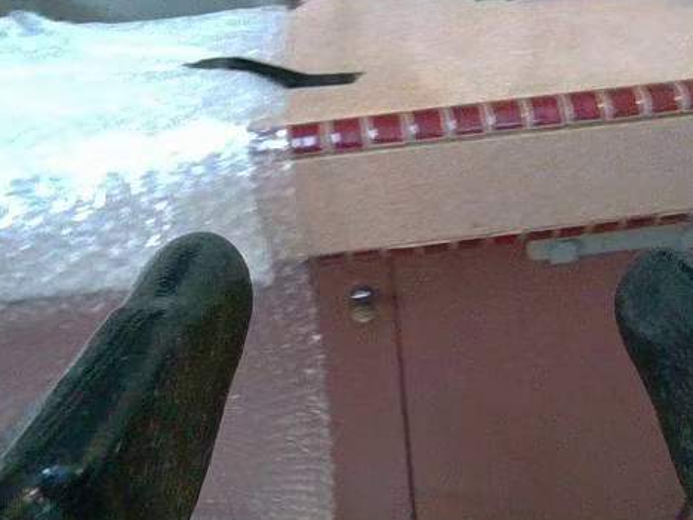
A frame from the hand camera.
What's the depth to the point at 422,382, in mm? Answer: Looks like 490 mm.
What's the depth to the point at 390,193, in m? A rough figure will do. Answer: Maybe 0.29 m.
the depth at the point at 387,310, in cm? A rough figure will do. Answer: The camera is 43 cm from the point at 387,310.
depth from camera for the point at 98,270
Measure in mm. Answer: I'd say 297 mm.
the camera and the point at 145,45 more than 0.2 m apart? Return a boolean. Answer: True
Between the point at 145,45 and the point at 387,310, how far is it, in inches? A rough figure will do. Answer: I get 9 in.
